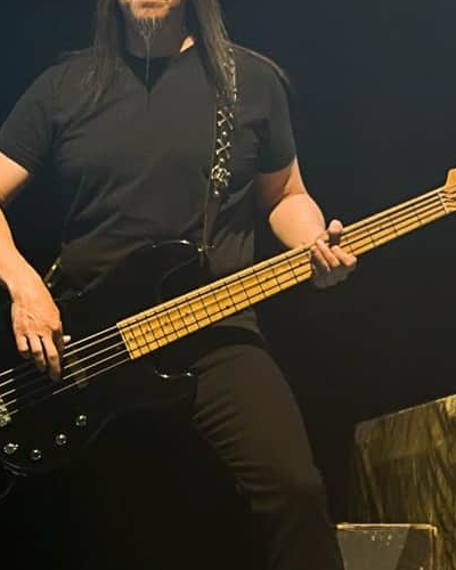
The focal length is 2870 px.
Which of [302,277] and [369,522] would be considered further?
[369,522]

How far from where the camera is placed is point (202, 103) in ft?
17.7

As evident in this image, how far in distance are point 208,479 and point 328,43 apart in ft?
3.20

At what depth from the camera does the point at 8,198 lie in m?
5.41

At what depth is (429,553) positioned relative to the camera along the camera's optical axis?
5588 mm

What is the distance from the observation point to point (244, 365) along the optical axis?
15.7 feet

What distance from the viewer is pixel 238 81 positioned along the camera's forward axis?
5452 mm

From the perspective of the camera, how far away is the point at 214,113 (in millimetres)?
5350

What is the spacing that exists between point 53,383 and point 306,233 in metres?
0.62

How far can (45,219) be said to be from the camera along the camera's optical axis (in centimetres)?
574

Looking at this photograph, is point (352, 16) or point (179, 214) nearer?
point (179, 214)

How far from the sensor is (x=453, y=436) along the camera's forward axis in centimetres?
577

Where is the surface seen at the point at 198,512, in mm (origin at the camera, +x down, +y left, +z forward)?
(488, 62, 6169)

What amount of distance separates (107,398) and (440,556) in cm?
110

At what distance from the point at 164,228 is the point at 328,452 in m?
1.40

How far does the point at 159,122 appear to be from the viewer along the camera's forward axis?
535cm

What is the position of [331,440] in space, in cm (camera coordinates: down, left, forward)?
(35, -23, 645)

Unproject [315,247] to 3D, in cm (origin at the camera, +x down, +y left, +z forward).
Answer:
(-6, -15, 501)

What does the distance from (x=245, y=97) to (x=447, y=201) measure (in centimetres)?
43

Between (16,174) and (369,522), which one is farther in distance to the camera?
(369,522)

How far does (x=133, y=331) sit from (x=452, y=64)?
1537 millimetres
